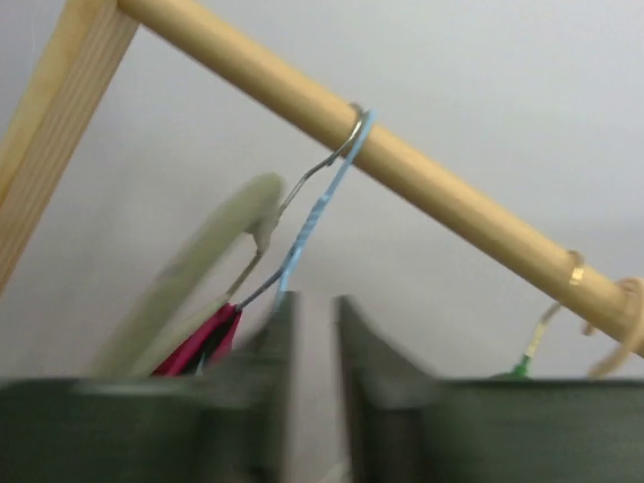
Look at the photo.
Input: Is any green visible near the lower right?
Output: Yes, a bit of green.
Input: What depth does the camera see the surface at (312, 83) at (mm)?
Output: Roughly 268 mm.
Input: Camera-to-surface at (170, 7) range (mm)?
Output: Roughly 260 mm.
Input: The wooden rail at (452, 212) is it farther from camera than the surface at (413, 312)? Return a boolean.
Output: False
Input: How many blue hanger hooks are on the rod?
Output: There is one blue hook on the rod.
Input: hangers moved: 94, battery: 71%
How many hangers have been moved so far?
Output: 94 hangers have been moved so far.
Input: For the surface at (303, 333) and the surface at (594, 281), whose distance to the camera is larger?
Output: The surface at (303, 333).
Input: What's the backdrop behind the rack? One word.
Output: Wall
